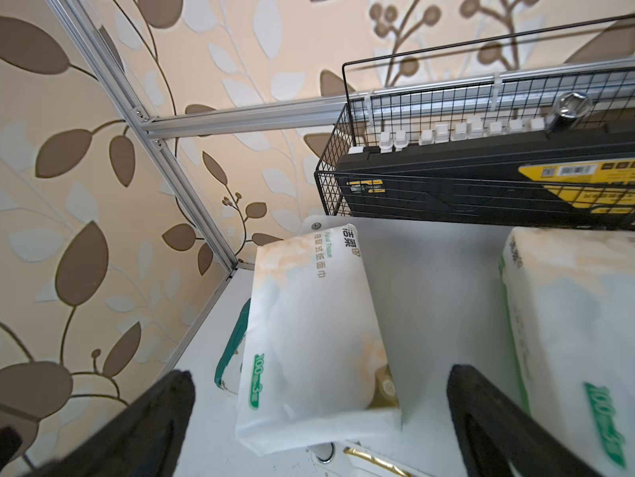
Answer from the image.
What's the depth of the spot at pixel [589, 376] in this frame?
12.0 cm
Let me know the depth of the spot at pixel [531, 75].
29.0 cm
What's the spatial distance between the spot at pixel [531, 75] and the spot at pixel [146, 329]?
84.3 cm
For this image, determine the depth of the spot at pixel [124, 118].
57.9 cm
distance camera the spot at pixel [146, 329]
66.0 cm
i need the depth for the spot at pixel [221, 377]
57.6 cm
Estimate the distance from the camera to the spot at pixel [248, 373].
15.5 cm
